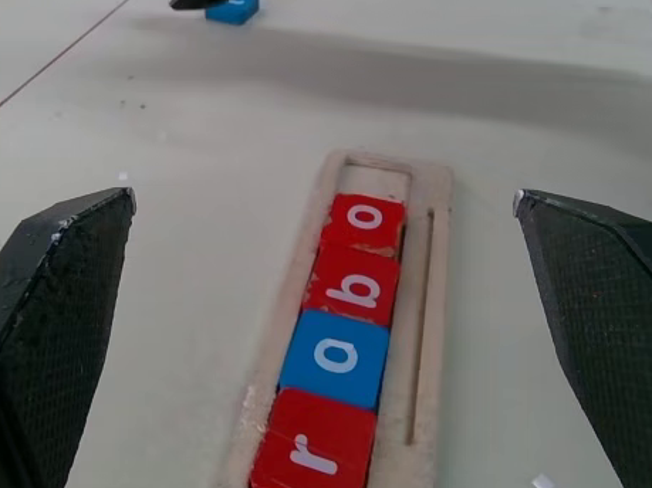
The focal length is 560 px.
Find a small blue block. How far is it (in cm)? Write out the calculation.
Position in the image: (240, 13)
Edge pixels: (214, 20), (258, 2)
Apparent span = √((258 - 214)² + (20 - 2)²) = 48 px
Physical span ≈ 3.4 cm
Depth = focal length · physical span / apparent span = 560 · 3.4 / 48 = 39.7 cm
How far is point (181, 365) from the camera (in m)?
0.187
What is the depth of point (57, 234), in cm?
7.3
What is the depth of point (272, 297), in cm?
20.9
